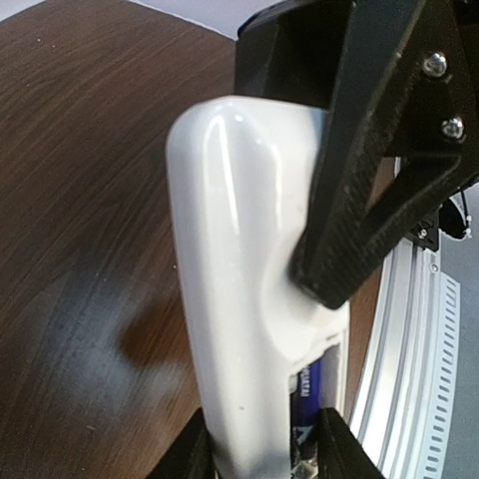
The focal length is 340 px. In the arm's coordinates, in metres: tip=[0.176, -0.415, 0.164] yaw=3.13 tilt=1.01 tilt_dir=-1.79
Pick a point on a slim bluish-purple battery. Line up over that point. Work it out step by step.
Slim bluish-purple battery: pixel (305, 417)
Going straight down, the gripper lands at: (265, 423)
Gap right in the picture ~ 0.005 m
Gap up in the picture ~ 0.001 m
Picture right, in the arm's axes = (cos(yaw), sin(yaw)) = (cos(3.13), sin(3.13)) = (-1.000, 0.012)
Picture up, in the arm's axes = (-sin(yaw), cos(yaw)) = (-0.012, -1.000)
Move = gap right * picture right + gap up * picture up = 0.005 * (-1.000, 0.012) + 0.001 * (-0.012, -1.000) = (-0.005, -0.001) m
Target = tip + move = (0.176, -0.415) + (-0.005, -0.001) = (0.171, -0.416) m
Distance to move = sqrt((-0.005)**2 + (-0.001)**2) = 0.005 m
Lined up already (within 0.02 m)? 0.005 < 0.02, so yes
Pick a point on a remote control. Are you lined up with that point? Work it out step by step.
Remote control: pixel (234, 289)
Going straight down, the gripper lands at: (265, 423)
Gap right in the picture ~ -0.022 m
Gap up in the picture ~ 0.022 m
Picture right, in the arm's axes = (cos(yaw), sin(yaw)) = (cos(3.13), sin(3.13)) = (-1.000, 0.012)
Picture up, in the arm's axes = (-sin(yaw), cos(yaw)) = (-0.012, -1.000)
Move = gap right * picture right + gap up * picture up = -0.022 * (-1.000, 0.012) + 0.022 * (-0.012, -1.000) = (0.022, -0.022) m
Target = tip + move = (0.176, -0.415) + (0.022, -0.022) = (0.198, -0.437) m
Distance to move = sqrt(0.022**2 + (-0.022)**2) = 0.031 m
Lined up (within 0.02 m)? 0.031 >= 0.02, so no
